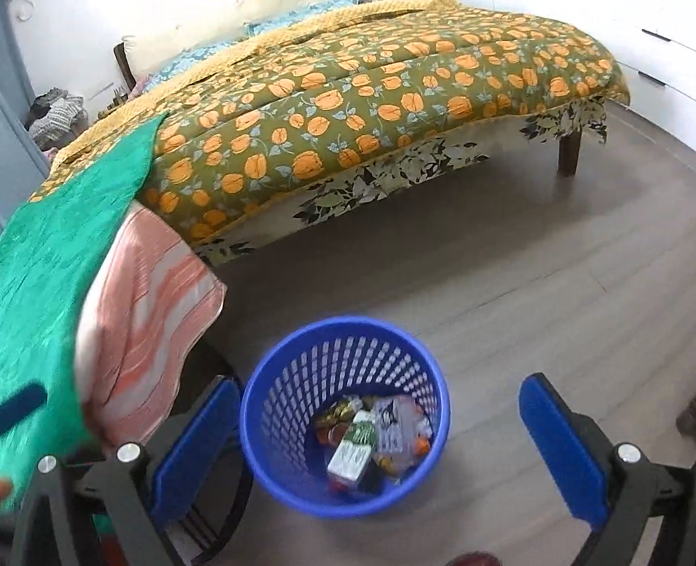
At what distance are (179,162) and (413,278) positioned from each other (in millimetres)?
560

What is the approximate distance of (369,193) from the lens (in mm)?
731

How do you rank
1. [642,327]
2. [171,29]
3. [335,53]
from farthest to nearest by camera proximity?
[171,29], [335,53], [642,327]

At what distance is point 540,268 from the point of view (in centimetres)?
70.6

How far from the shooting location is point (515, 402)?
541 millimetres

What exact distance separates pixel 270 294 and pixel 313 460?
1.520 feet

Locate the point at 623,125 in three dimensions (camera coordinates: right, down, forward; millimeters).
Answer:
(1211, -721, 1028)

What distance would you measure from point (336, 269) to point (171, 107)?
2.136 ft

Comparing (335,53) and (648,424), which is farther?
(335,53)

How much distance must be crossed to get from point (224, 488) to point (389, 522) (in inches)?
13.20

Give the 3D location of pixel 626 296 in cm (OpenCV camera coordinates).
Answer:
(63.6, 3.0, 58.9)

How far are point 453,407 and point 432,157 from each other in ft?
1.715

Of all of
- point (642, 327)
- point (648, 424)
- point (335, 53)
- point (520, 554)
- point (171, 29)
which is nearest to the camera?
point (520, 554)

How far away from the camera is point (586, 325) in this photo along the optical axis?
23.00 inches

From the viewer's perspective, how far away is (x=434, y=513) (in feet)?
1.507

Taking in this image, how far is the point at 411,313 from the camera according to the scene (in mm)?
722

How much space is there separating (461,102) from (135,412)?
689 mm

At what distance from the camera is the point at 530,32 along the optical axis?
23.13 inches

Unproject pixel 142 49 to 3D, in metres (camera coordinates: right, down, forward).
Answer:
(-1.423, -1.555, 1.570)

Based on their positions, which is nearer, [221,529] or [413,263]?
[221,529]

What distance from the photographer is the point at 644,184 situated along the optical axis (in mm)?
786

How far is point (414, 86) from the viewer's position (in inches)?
21.12

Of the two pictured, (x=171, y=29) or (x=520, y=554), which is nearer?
(x=520, y=554)
